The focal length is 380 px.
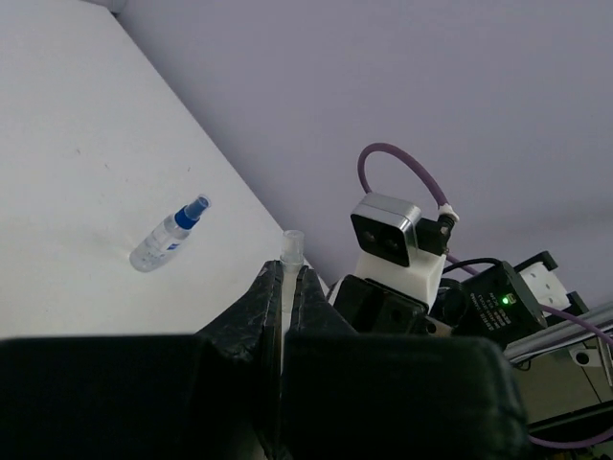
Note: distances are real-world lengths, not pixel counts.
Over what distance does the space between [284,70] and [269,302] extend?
2.183 ft

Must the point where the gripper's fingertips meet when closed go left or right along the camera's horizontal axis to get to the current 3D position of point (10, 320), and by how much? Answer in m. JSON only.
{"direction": "left", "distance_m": 0.247}

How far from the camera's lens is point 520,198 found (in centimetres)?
63.6

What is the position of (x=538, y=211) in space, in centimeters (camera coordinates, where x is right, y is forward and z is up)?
(39.4, 63.3, 3.8)

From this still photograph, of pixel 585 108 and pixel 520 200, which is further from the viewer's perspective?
pixel 520 200

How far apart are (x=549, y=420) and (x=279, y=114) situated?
3.408 meters

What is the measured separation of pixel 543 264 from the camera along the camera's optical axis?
495mm

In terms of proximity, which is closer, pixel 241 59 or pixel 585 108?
pixel 585 108

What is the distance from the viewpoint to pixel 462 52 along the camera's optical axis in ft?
1.938

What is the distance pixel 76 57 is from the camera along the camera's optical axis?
22.45 inches

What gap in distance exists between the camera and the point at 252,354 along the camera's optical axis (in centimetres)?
6.6

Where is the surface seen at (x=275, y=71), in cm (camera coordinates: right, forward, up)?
(-5.8, 69.3, 30.0)

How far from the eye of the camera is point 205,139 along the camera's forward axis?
0.719 metres

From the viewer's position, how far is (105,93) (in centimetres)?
57.4

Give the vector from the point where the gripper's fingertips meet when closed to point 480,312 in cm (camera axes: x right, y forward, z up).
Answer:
(13.3, 12.4, -4.1)

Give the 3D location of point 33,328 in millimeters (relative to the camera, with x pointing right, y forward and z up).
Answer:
(-241, 328, -83)

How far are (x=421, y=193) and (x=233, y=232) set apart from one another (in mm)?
344

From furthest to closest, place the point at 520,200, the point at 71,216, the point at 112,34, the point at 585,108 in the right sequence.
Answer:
the point at 112,34 > the point at 520,200 > the point at 585,108 > the point at 71,216

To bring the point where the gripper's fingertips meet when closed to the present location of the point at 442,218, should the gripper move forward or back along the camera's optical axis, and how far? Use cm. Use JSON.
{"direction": "forward", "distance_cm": 9.3}

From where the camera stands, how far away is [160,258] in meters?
0.435

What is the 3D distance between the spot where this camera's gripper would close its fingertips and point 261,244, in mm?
521

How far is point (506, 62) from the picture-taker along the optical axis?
57.6 cm

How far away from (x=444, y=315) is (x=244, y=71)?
1.981 feet

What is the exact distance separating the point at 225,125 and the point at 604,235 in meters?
0.707

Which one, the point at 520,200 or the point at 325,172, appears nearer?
the point at 520,200

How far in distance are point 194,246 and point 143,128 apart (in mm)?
219

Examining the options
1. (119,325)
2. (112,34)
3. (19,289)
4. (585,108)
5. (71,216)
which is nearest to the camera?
(19,289)
